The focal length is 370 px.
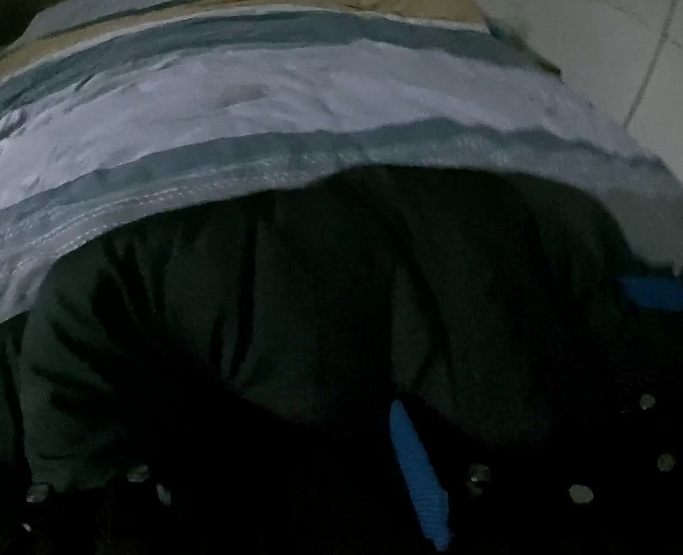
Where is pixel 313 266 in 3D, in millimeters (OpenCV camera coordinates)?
(-9, -4, 122)

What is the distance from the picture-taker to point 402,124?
1.170 feet

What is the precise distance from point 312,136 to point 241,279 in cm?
25.0

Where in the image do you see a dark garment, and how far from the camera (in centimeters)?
(290,287), 11.8 centimeters

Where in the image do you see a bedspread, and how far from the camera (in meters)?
(208,104), 0.357 meters

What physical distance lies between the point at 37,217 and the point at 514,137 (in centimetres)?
49.9

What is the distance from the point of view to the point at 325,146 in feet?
1.043

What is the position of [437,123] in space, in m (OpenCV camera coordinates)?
(0.106, -0.168, 0.364)

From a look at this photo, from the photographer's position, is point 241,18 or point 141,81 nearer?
point 141,81

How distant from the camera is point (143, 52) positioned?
0.493 m

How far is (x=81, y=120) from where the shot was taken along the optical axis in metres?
0.335

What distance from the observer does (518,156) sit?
0.345 metres

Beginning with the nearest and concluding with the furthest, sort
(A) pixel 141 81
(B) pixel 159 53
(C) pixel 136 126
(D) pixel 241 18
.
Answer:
(C) pixel 136 126 → (A) pixel 141 81 → (B) pixel 159 53 → (D) pixel 241 18

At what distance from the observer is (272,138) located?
0.316m

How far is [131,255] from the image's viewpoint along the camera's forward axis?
0.117m

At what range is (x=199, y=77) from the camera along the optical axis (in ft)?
1.334

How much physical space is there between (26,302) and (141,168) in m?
0.152

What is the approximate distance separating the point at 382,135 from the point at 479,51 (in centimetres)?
57.4

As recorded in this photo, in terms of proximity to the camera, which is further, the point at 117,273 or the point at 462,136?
the point at 462,136
